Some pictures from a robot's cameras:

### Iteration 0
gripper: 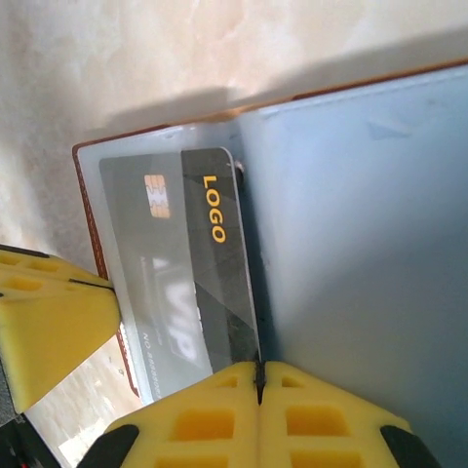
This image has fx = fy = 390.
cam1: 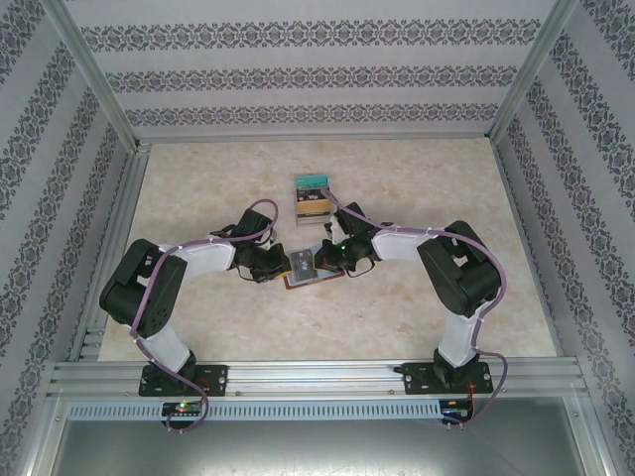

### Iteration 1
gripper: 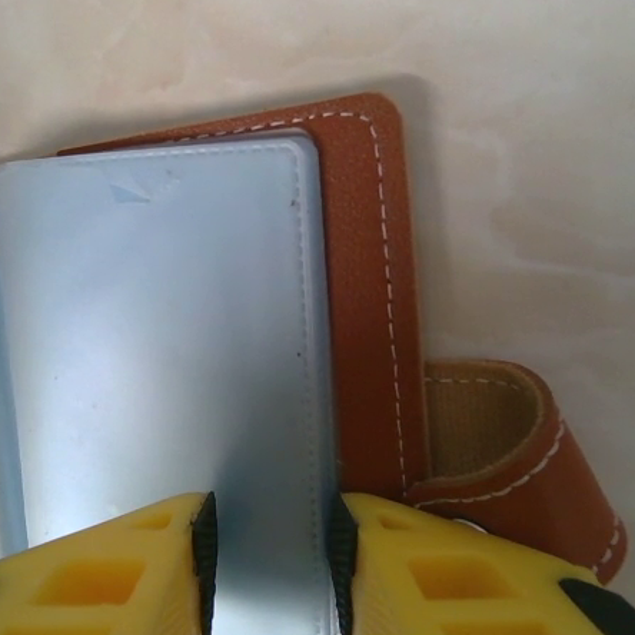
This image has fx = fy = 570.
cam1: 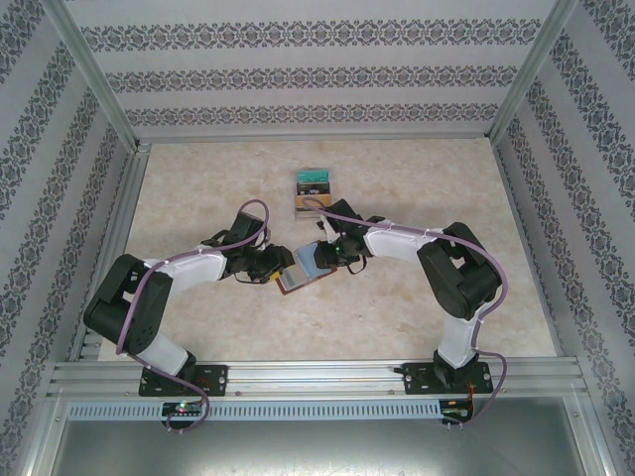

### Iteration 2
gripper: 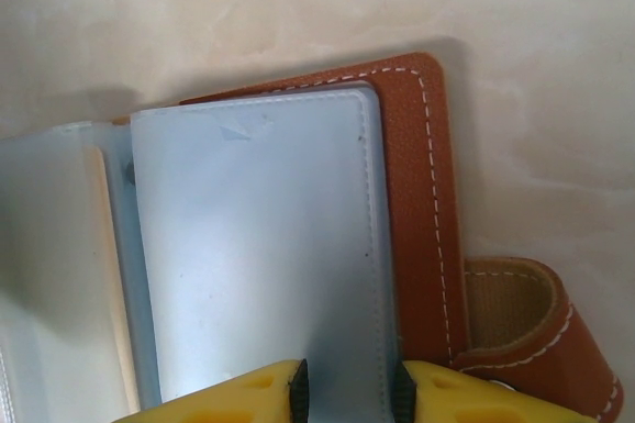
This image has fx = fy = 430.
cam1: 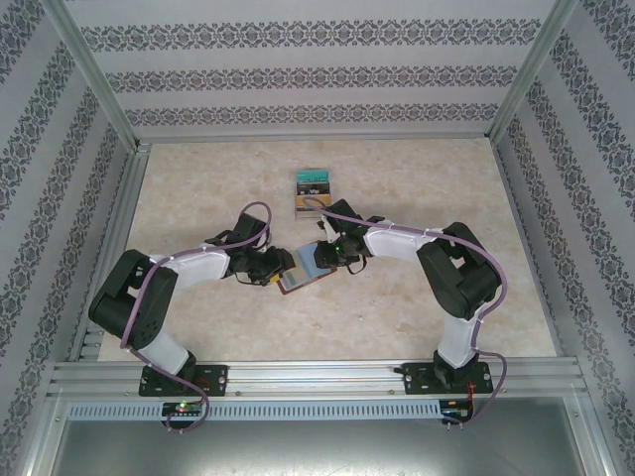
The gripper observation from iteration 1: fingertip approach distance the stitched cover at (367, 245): 0.4 in.
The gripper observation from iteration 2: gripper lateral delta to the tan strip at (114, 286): Left 2.3 in.
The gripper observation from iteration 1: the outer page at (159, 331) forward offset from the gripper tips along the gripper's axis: 0.4 in.
